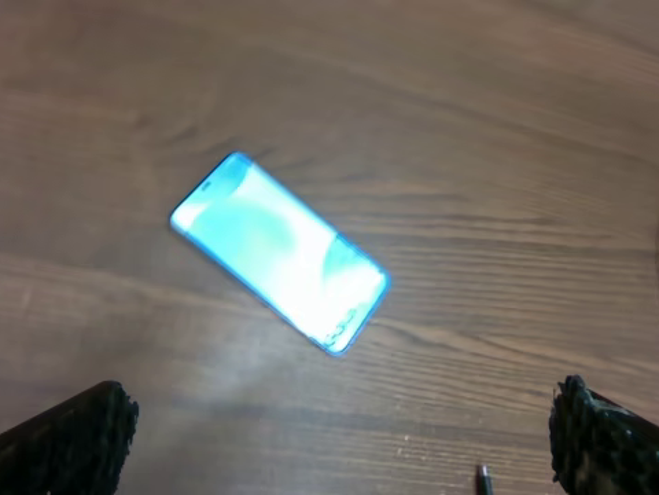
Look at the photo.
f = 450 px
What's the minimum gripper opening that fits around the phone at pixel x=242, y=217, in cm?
7.3 centimetres

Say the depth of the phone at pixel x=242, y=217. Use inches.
12.7 inches

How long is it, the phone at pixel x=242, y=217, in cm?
15.5 centimetres

